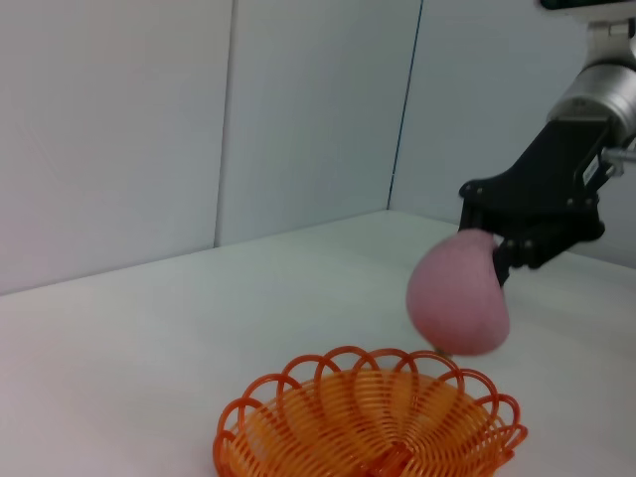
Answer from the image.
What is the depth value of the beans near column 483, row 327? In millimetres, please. No beans in view, so I can't say.
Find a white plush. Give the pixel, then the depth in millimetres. There isn't a white plush in this view.
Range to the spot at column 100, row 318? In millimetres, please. About 449mm.
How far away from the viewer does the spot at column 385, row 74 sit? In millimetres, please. Roughly 802mm.
